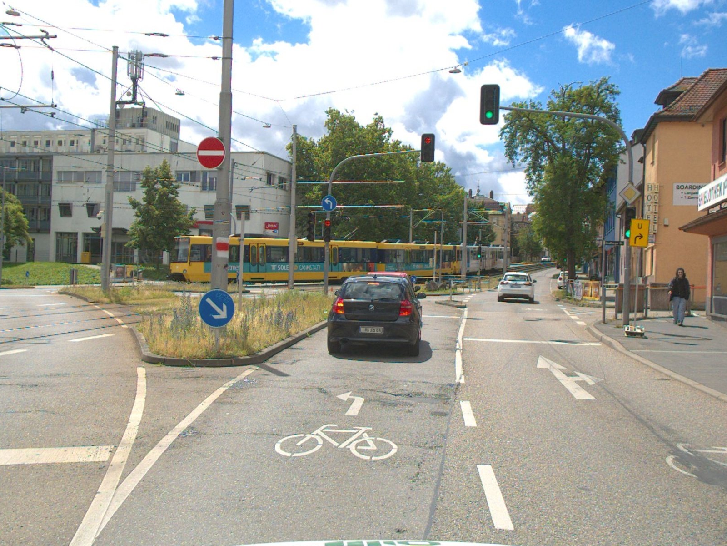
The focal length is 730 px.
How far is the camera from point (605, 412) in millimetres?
8386

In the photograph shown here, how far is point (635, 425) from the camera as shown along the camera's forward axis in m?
7.68

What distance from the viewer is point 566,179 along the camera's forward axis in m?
44.9

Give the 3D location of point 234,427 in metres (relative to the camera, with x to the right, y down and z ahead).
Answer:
(-1.27, 1.46, 7.24)

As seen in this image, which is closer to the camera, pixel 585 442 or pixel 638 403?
pixel 585 442

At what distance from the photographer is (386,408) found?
330 inches

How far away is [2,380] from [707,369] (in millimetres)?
10699

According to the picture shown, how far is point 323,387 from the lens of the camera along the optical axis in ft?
32.0

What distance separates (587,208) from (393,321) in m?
34.3

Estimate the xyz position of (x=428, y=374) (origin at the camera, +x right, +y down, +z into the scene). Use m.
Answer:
(0.98, 1.46, 11.17)

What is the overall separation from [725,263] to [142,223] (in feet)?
194

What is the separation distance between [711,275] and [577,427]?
18.5m

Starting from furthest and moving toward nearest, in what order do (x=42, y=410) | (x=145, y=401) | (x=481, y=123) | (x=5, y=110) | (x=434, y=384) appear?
(x=481, y=123), (x=5, y=110), (x=434, y=384), (x=145, y=401), (x=42, y=410)

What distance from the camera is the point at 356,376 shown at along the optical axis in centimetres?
1072

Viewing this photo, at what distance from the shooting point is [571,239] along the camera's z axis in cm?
4674

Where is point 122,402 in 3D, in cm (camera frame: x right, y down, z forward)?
(-275, 141, 830)

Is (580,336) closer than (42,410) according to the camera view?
No

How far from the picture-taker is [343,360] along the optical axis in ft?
41.9

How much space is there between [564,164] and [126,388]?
4048 centimetres

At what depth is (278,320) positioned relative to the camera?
18.2m

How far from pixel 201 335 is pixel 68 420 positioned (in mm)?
6154

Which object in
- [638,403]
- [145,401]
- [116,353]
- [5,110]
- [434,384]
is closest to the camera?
[145,401]

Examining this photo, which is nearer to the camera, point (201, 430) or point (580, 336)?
point (201, 430)
